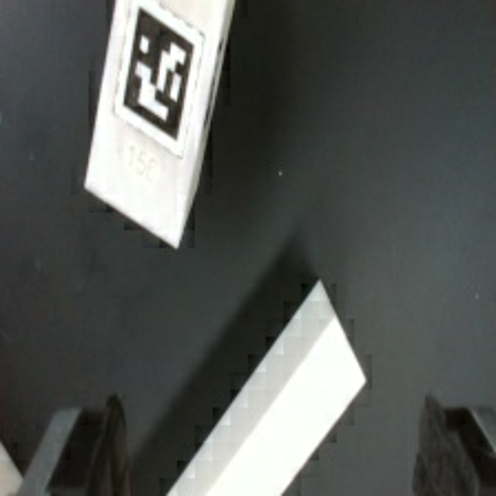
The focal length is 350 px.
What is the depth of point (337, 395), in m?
0.142
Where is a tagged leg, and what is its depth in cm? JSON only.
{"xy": [160, 111], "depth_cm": 12.5}
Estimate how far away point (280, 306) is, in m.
0.169
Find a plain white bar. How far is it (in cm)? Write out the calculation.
Position in the image: (277, 399)
Opposite edges: (242, 387), (319, 442)
Apparent size = √((319 − 242)² + (442 − 387)²) = 95 px
True size ≈ 4.2 cm
Depth = focal length × true size ÷ apparent size = 350 × 4.2 ÷ 95 = 15.5 cm
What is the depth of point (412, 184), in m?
0.164
